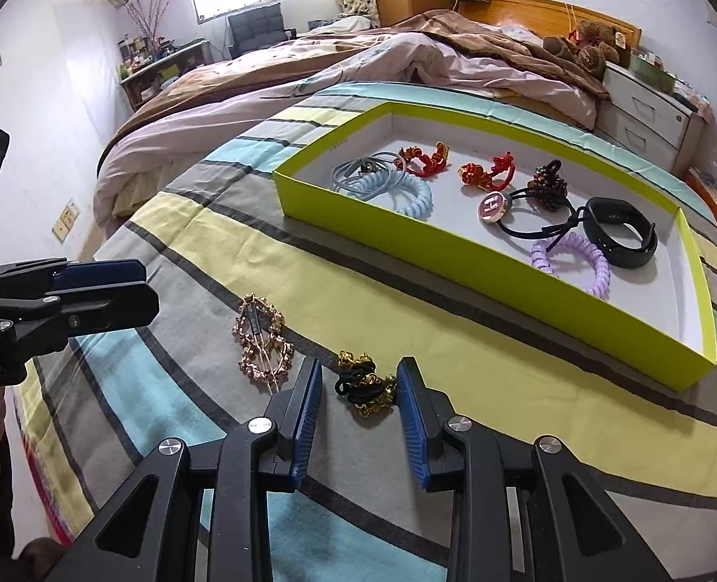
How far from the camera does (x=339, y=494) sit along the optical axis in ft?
0.32

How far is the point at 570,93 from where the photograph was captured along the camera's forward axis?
676 mm

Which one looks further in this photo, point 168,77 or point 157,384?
point 168,77

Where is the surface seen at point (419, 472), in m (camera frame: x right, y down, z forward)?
(0.017, 0.051, 0.074)

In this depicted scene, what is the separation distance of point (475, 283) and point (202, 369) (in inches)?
5.56

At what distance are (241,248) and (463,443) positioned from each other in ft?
0.55

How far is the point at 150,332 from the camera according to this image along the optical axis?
0.15 metres

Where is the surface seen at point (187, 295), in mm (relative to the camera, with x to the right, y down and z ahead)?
(-104, 3, 165)

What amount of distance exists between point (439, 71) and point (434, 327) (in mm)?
836

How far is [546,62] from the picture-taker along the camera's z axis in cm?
71.8

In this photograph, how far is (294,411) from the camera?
86mm

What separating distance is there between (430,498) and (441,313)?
0.275 feet

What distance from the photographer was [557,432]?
9.8 cm

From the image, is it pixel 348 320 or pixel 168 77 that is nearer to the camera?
pixel 348 320

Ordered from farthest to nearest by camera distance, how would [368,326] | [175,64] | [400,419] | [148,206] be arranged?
[175,64]
[148,206]
[368,326]
[400,419]

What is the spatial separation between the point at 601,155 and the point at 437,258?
272mm

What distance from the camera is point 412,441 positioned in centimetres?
8.5

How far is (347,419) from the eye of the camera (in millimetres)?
117

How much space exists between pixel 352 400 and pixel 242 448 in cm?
5.5

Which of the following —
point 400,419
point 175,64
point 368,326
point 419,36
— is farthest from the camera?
point 175,64

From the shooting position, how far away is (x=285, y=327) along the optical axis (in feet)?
0.48

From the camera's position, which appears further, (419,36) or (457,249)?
(419,36)

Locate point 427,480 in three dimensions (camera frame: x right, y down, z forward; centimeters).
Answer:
(1.8, 4.9, 6.6)
